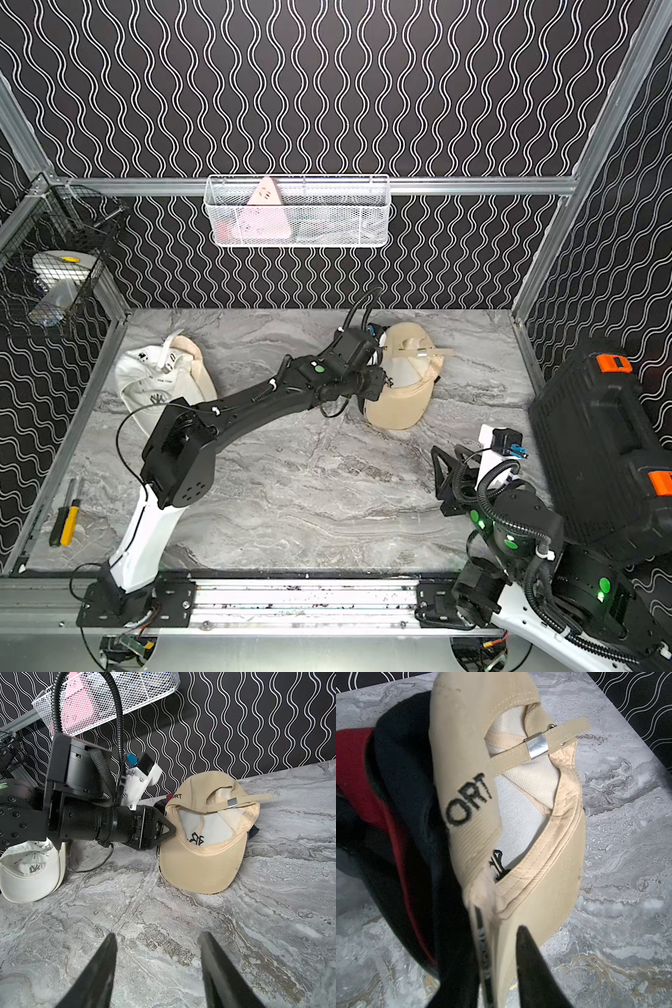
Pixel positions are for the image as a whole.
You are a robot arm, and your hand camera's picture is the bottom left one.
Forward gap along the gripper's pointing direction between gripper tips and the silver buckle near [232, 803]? About 35.3 cm.
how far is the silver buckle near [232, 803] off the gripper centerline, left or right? 16.1 cm to the right, more or less.
